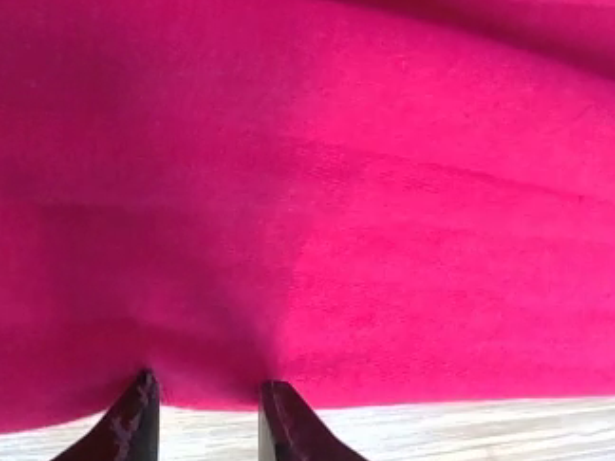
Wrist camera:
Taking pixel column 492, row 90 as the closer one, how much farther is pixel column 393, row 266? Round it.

2 cm.

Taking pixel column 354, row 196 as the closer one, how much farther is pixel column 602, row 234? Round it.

4 cm.

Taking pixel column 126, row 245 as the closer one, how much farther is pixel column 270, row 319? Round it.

2 cm.

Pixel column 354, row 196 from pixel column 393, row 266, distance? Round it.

2 cm.

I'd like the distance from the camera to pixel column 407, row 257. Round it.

16 cm.

